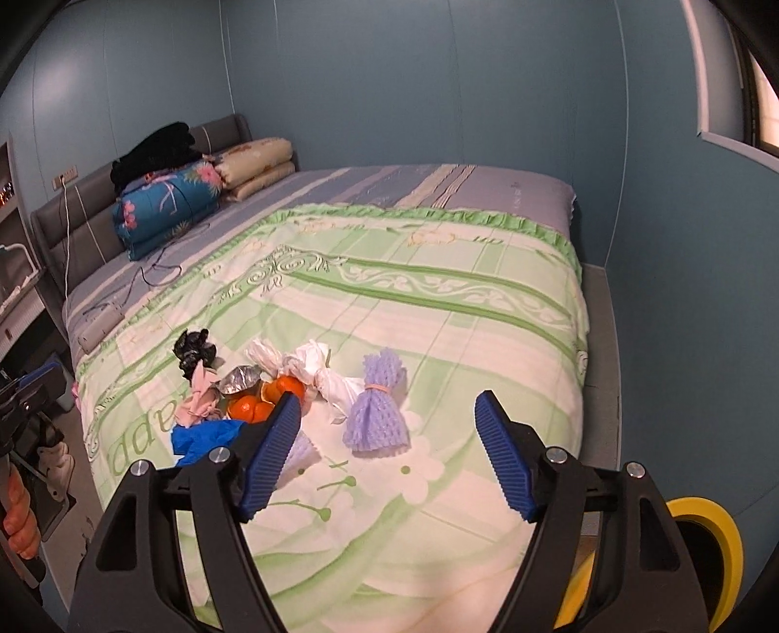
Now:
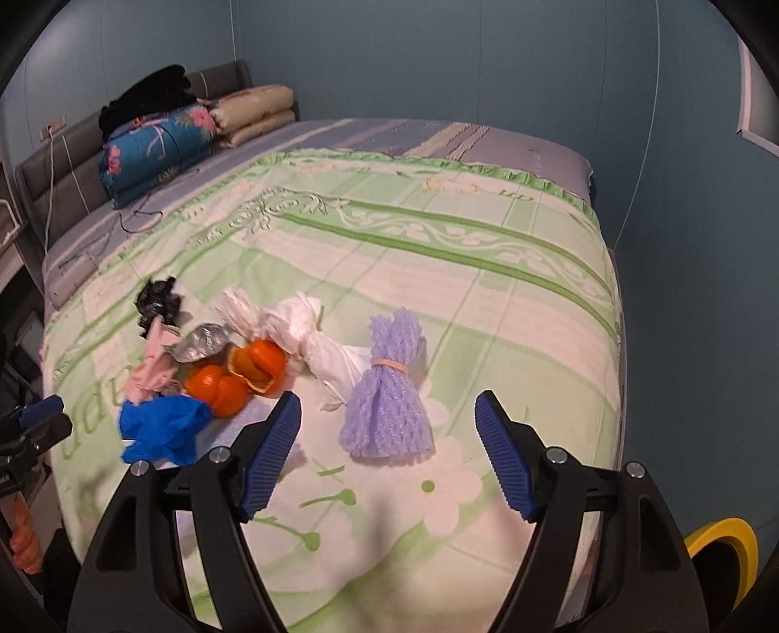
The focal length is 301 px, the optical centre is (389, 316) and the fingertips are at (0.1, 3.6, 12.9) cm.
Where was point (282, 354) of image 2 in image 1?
[301, 386]
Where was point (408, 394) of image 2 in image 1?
[389, 406]
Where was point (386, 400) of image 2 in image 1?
[373, 411]
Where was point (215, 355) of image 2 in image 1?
[249, 389]
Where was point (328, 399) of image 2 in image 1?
[336, 415]
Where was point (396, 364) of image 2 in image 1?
[381, 387]
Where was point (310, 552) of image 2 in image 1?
[324, 522]
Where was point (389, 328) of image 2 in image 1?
[376, 363]
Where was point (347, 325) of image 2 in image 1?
[348, 363]
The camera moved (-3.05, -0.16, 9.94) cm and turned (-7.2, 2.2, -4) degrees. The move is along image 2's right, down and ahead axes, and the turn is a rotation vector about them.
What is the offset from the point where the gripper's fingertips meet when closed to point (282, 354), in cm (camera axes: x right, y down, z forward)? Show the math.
Same point in image 1: (301, 386)
Lens distortion: too large to triangulate
Depth by eye ≈ 25.4 cm
Right of the camera ≈ -9.6 cm
Down from the camera ≈ 3.4 cm
Offset = (right, down, depth) − fingertips = (-9.6, 3.4, 25.4) − (0.1, 3.6, 12.9) = (-9.7, -0.2, 12.5) cm
Between the fingers? no
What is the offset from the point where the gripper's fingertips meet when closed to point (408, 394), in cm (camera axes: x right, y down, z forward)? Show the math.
Same point in image 1: (389, 406)
Lens distortion: small
Corrected for the turn = (389, 406) rotated by (7.2, -2.2, 4) degrees = (373, 366)
Disparity in x = 373 − 408 = -35 px
Pixels from centre = 373 − 389 = -16 px
Depth = (focal length × move right − pixels from centre × move ahead) / disparity = (301 × (-3.05) − (-16) × 9.94) / (-35) = (-918.05 − (-159.04)) / (-35) = -759.01 / (-35) = 21.7 cm
Right of the camera = (x − centre x) × depth / focal length = (408 − 389) × 21.7 / 301 = 1.4 cm
Down from the camera = (y − centre y) × depth / focal length = (394 − 316) × 21.7 / 301 = 5.6 cm
Offset = (right, down, depth) − fingertips = (1.4, 5.6, 21.7) − (0.1, 3.6, 12.9) = (1.3, 2.0, 8.8) cm
Between the fingers? no
